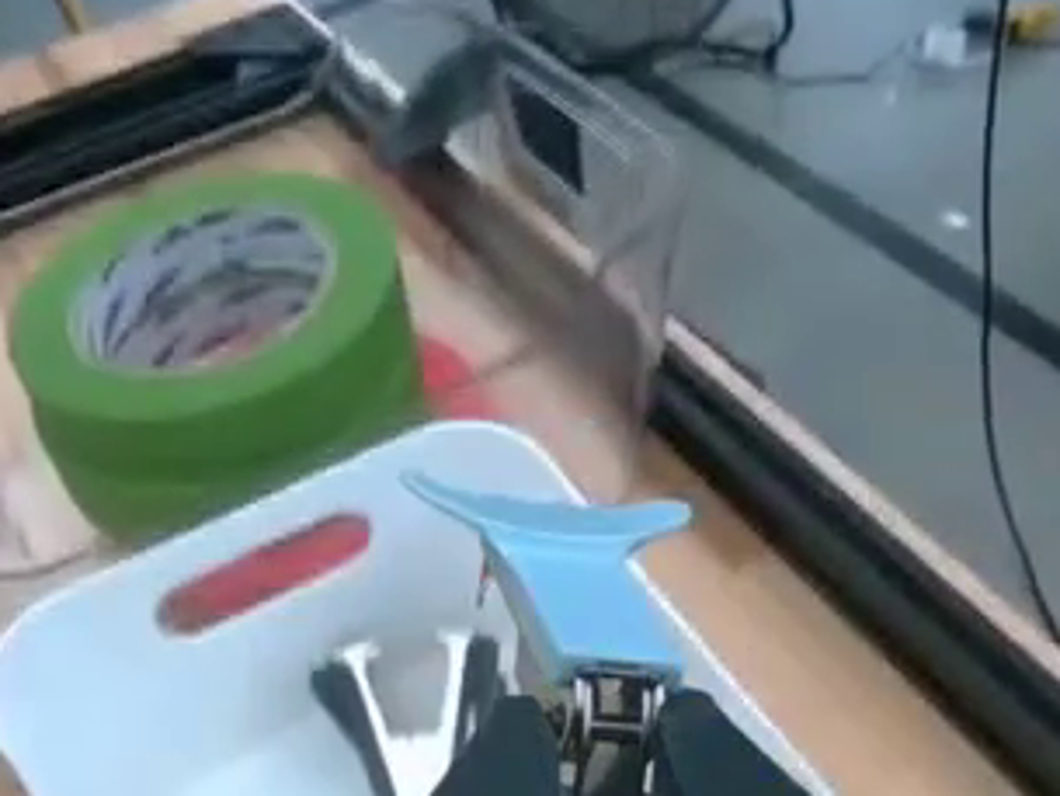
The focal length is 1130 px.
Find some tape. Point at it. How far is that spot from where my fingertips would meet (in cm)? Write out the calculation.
Where the fingertips would meet: at (579, 745), depth ≈ 10.9 cm
Tape: at (175, 401), depth ≈ 30.5 cm
Forward = object depth − fingertip depth = 30.5 − 10.9 = 19.6 cm
Right of the fingertips ≈ -9.0 cm
Down from the fingertips ≈ -5.9 cm
Total distance = √(forward² + right² + down²) = √(19.6² + (-9.0)² + (-5.9)²) = 22.4 cm
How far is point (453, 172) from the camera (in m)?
0.47
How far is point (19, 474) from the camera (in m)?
0.41
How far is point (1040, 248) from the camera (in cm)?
174.9
